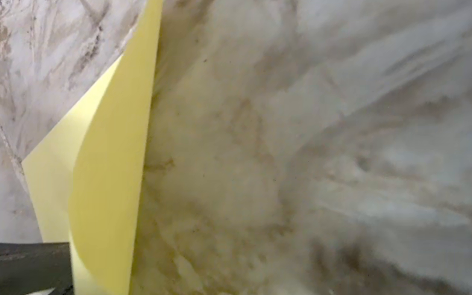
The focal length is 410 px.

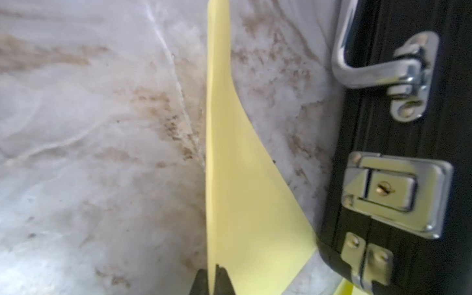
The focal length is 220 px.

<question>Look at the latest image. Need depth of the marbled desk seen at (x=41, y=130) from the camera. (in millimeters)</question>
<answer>70 mm</answer>
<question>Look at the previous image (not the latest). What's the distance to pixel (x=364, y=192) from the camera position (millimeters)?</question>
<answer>115 mm</answer>
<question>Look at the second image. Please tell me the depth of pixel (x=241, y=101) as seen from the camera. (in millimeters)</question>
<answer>108 mm</answer>
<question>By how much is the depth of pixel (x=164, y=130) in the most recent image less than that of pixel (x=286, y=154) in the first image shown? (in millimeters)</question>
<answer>32 mm</answer>
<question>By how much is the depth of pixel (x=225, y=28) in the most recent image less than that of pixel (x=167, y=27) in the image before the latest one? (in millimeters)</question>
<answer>40 mm</answer>
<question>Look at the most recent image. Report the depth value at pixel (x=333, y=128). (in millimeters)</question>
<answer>140 mm</answer>
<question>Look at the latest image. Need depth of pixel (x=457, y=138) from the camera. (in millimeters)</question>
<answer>93 mm</answer>
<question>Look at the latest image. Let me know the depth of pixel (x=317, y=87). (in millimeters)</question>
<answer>131 mm</answer>
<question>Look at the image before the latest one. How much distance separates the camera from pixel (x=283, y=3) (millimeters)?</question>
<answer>120 mm</answer>
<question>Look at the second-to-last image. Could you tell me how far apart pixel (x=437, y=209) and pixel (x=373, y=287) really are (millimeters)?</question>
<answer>23 mm</answer>
